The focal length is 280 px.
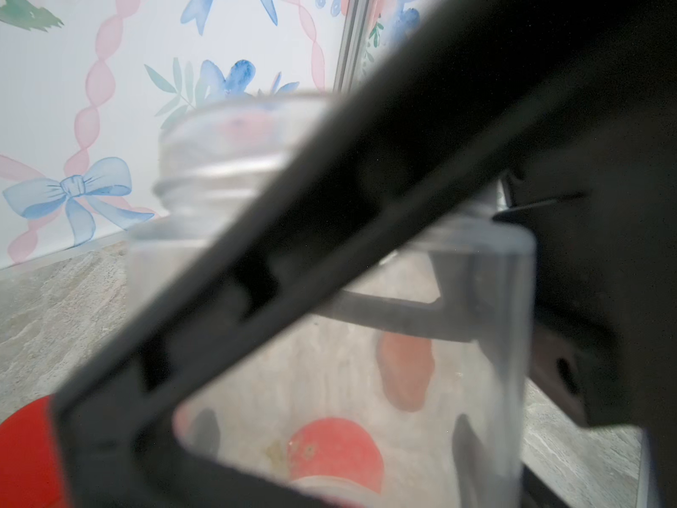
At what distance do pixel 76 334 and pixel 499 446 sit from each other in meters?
0.439

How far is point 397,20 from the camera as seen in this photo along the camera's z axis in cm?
50.9

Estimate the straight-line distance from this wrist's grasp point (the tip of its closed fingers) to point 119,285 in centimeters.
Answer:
41.4

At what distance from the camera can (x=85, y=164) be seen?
0.383 m

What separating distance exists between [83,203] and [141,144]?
0.386ft

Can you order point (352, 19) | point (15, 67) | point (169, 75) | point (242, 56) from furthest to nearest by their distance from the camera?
point (352, 19) > point (242, 56) > point (169, 75) > point (15, 67)

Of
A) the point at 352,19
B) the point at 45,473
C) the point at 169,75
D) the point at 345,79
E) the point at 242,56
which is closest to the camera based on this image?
the point at 45,473

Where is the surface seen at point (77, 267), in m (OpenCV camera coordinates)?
(-0.367, 0.018, 0.383)

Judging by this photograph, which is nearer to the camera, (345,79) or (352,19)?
(352,19)

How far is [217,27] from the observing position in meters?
0.406

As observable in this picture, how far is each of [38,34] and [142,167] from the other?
6.77 inches

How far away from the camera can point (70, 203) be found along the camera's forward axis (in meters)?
0.395

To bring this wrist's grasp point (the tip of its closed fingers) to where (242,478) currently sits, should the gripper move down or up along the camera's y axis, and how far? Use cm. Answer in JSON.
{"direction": "up", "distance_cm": 1.9}

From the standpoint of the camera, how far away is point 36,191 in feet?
1.185

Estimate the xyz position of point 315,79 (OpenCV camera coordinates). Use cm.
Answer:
(-4.8, -32.8, 57.4)

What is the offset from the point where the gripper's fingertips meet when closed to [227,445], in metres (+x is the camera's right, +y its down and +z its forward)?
(-0.047, 0.030, 0.032)

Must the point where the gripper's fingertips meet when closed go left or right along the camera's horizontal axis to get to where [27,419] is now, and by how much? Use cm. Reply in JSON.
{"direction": "left", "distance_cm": 19.1}

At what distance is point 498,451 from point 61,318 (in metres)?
0.465

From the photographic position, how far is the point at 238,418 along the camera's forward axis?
0.479 ft

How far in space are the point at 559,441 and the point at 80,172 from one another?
0.729m

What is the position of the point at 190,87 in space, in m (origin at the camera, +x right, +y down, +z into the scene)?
(-0.225, -0.235, 0.424)

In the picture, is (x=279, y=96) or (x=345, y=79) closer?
(x=279, y=96)

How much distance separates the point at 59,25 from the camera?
0.984 feet

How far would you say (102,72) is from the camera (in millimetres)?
345

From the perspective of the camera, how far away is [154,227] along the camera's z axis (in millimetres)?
503

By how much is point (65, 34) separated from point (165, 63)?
10.3cm

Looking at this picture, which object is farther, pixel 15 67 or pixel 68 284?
pixel 68 284
